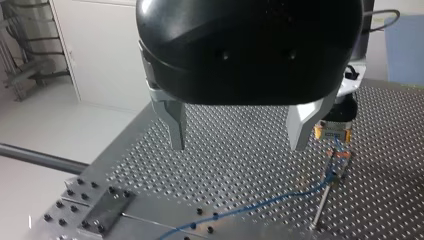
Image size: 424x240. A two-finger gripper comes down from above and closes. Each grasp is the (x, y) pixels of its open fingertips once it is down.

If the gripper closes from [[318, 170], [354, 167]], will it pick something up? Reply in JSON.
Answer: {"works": true}

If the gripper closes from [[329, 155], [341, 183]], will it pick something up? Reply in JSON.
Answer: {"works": true}

